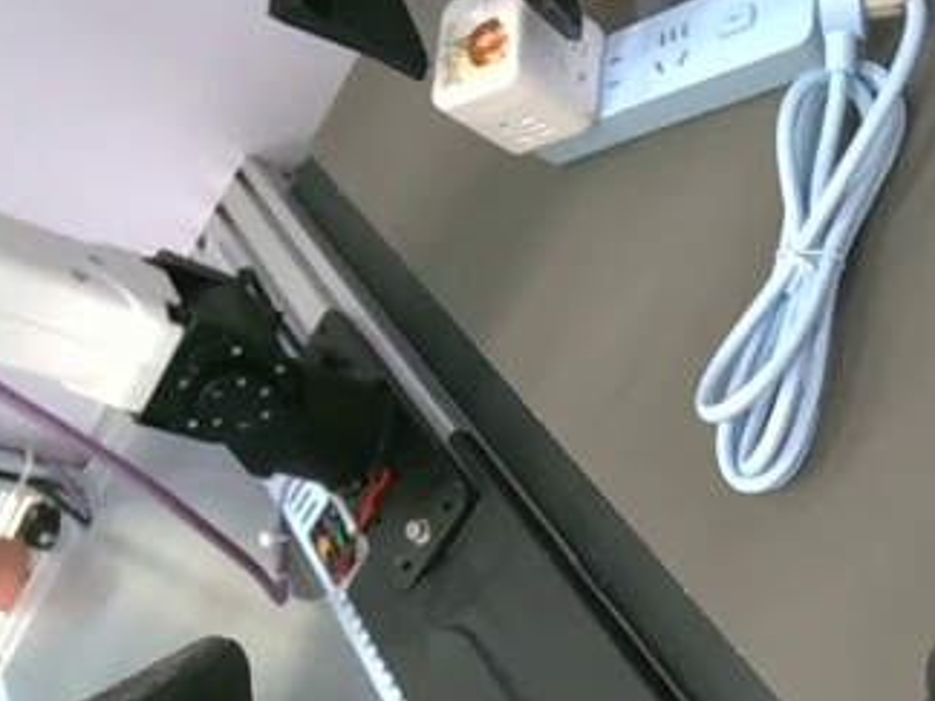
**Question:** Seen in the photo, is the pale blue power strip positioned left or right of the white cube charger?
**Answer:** right

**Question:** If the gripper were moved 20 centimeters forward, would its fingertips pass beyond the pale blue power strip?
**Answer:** no

